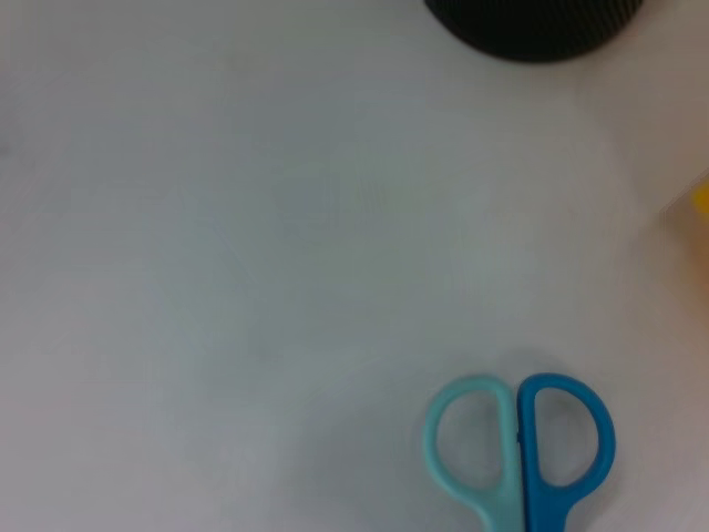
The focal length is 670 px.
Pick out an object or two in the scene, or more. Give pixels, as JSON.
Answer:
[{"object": "black mesh pen holder", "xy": [532, 22]}]

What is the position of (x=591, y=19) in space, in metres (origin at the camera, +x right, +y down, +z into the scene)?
(0.069, -0.075, 0.204)

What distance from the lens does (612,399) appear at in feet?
0.64

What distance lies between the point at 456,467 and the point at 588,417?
0.04m

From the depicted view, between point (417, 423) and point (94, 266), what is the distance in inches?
4.18

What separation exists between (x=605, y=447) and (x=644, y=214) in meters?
0.07

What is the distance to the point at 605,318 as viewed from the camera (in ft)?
0.65

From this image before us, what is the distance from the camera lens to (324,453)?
0.19 m

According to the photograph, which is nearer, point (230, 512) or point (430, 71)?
point (230, 512)

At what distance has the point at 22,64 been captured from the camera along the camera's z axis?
21.2cm

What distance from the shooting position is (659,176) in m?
0.21

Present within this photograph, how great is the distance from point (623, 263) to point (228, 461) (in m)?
0.13

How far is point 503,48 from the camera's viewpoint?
211 mm

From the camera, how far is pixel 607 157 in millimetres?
208

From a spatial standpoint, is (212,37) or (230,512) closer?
(230,512)

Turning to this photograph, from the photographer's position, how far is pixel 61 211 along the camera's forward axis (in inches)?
8.04

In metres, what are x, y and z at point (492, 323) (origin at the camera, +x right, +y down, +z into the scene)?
(0.039, 0.017, 0.199)
